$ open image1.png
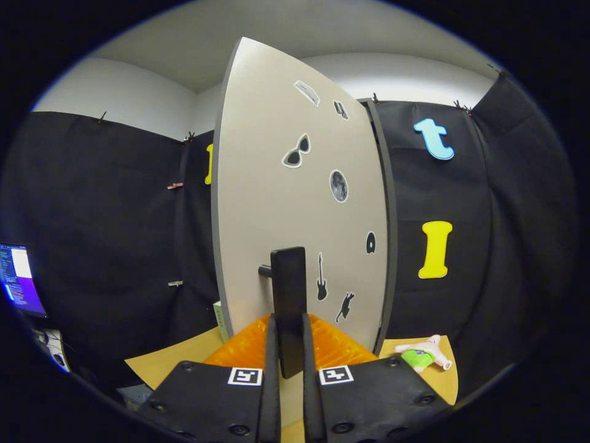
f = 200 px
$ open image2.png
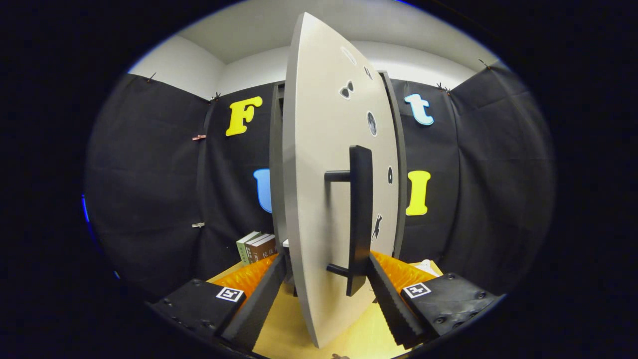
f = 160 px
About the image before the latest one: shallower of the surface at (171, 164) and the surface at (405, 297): the surface at (405, 297)
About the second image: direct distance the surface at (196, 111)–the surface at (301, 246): 1300mm
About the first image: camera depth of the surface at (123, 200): 776mm
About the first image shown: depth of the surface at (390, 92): 834mm
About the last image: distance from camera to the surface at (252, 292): 74mm
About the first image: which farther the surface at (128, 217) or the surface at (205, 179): the surface at (205, 179)
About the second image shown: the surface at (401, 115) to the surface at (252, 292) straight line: 1080mm
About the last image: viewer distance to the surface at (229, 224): 909mm
